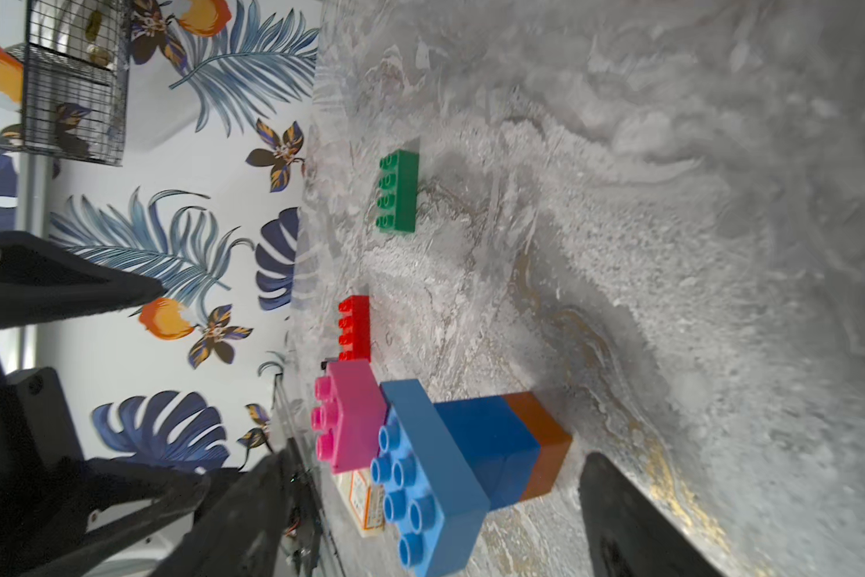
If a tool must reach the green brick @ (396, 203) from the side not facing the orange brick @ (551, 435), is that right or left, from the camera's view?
Left.
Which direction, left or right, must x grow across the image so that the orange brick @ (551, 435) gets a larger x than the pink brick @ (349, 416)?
Right.
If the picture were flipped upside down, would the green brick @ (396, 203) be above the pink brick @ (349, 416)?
No.
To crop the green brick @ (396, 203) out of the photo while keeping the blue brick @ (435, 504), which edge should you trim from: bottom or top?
Top.
